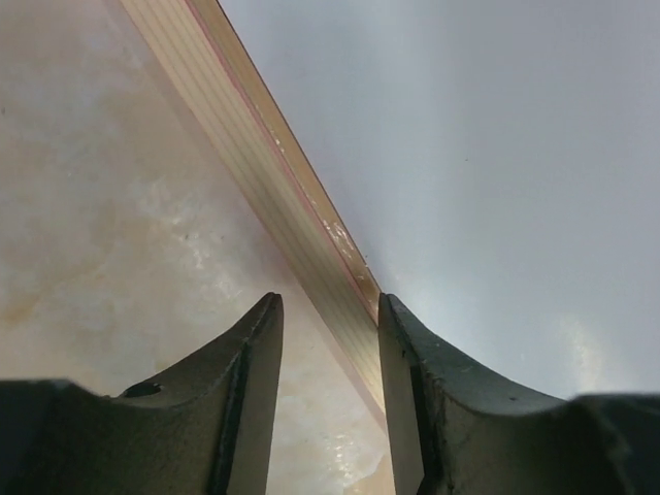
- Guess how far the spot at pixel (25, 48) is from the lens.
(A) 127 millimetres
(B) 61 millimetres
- (A)
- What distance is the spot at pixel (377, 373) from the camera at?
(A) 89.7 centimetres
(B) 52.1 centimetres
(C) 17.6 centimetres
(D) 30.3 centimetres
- (C)
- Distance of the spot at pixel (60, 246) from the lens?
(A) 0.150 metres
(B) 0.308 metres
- (A)
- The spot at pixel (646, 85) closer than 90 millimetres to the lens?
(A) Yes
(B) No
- (B)
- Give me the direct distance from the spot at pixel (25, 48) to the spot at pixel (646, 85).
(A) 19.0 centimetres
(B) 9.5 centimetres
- (A)
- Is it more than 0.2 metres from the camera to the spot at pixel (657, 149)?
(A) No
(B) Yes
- (A)
